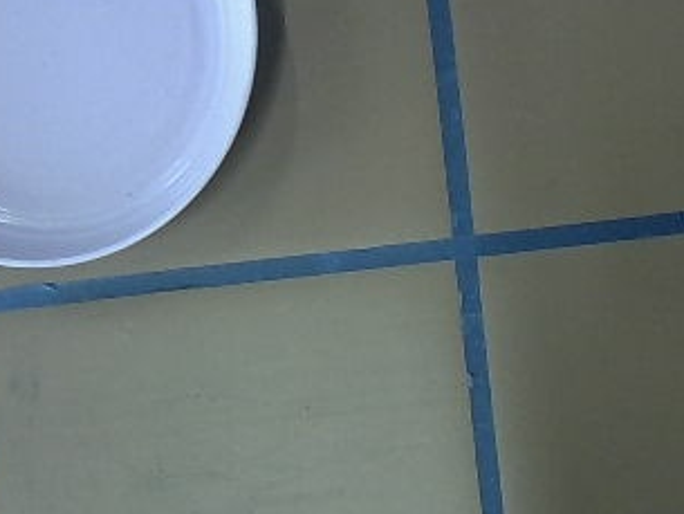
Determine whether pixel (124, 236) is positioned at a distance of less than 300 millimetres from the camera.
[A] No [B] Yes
A
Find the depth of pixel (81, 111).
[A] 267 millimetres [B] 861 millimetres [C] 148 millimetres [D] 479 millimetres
D
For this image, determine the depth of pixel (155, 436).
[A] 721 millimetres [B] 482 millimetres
B
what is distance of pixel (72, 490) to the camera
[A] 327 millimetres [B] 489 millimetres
B
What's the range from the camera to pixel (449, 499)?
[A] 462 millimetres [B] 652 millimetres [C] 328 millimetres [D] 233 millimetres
A
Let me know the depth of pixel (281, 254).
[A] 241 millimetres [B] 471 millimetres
B
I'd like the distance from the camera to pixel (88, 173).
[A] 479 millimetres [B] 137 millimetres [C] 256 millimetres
A
